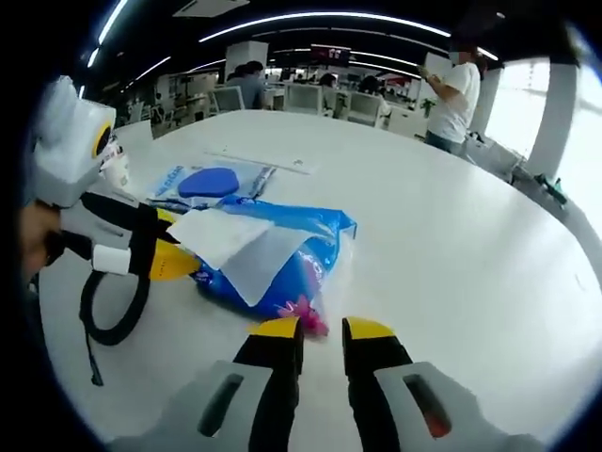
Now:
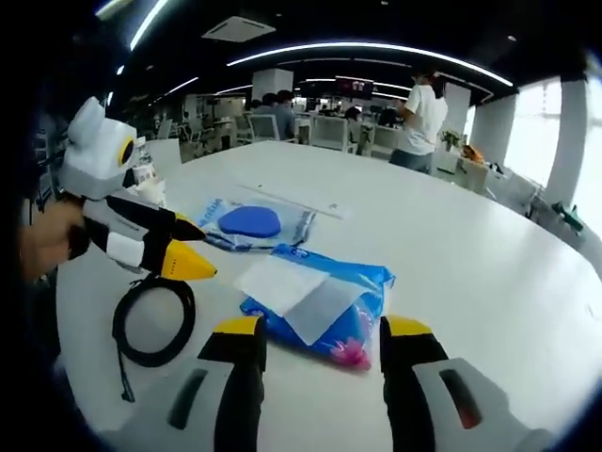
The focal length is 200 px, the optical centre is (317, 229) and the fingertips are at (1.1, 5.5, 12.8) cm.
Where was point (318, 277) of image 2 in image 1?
[262, 225]
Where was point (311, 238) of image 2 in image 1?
[267, 191]
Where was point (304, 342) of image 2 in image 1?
[245, 302]
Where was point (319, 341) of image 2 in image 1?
[263, 300]
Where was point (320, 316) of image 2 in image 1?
[262, 270]
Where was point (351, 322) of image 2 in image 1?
[296, 273]
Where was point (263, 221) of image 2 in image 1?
[222, 181]
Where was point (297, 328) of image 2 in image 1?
[237, 284]
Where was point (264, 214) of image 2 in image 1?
[224, 174]
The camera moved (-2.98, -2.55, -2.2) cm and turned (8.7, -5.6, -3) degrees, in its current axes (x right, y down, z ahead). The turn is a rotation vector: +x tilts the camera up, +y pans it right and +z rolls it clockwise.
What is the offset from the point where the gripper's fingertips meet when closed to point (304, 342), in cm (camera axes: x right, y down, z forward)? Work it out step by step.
In image 1: (245, 302)
Lens distortion: too large to triangulate
Depth by eye ≈ 15.0 cm
Right of the camera ≈ -1.1 cm
Down from the camera ≈ 9.6 cm
Offset = (right, down, depth) - fingertips = (-1.1, 9.6, 15.0) - (1.1, 5.5, 12.8) = (-2.2, 4.1, 2.2) cm
Between the fingers? no
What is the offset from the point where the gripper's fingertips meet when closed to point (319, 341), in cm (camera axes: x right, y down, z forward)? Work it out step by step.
In image 1: (263, 300)
Lens distortion: too large to triangulate
Depth by eye ≈ 14.5 cm
Right of the camera ≈ 0.2 cm
Down from the camera ≈ 9.1 cm
Offset = (right, down, depth) - fingertips = (0.2, 9.1, 14.5) - (1.1, 5.5, 12.8) = (-0.9, 3.6, 1.7) cm
Between the fingers? no
